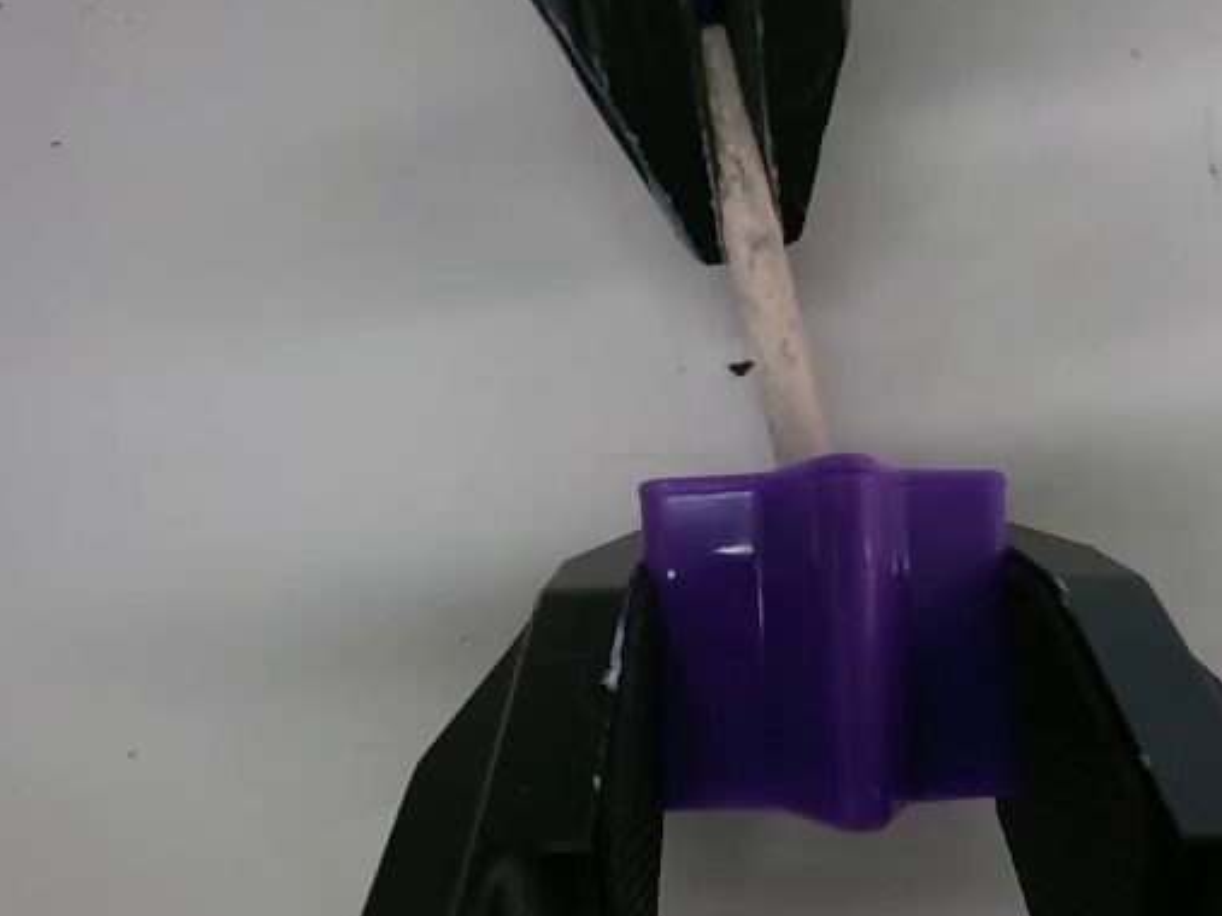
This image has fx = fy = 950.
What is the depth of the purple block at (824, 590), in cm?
7.6
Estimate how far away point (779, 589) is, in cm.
7.8
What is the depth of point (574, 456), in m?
0.102
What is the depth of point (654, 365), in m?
0.103
